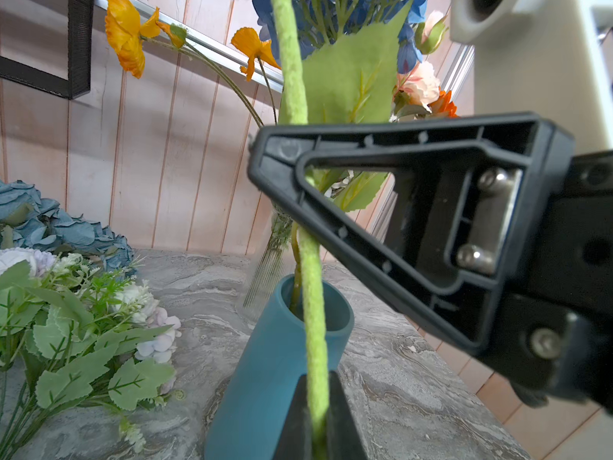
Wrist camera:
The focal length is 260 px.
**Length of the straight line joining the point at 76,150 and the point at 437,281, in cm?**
60.5 cm

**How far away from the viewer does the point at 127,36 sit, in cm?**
28.0 cm

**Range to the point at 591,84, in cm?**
8.1 cm

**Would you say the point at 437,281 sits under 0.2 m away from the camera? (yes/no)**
yes

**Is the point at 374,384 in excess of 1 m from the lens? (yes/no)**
no

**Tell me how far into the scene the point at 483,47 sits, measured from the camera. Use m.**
0.107 m

